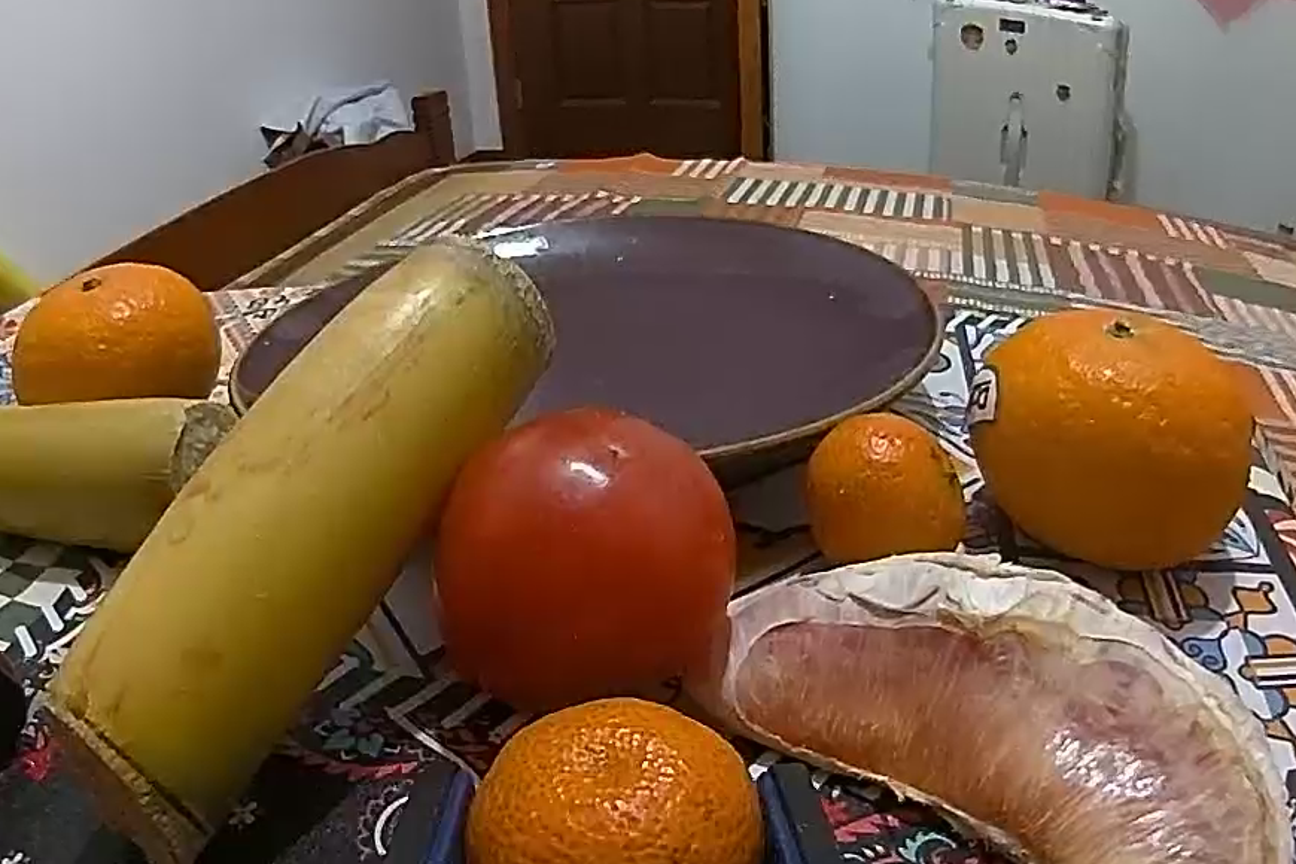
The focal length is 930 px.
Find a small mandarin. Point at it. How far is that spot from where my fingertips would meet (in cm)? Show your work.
Where the fingertips would meet: at (612, 824), depth ≈ 12.9 cm
Small mandarin: at (612, 840), depth ≈ 9.8 cm
Ahead = object depth - fingertip depth = 9.8 - 12.9 = -3.1 cm
Right of the fingertips ≈ 0.0 cm
Down from the fingertips ≈ -0.7 cm
Straight-line distance = sqrt(ahead^2 + right^2 + down^2) = sqrt((-3.1)^2 + 0.0^2 + (-0.7)^2) = 3.2 cm
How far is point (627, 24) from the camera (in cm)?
242.5
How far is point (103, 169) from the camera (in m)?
1.393
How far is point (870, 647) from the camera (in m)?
0.140
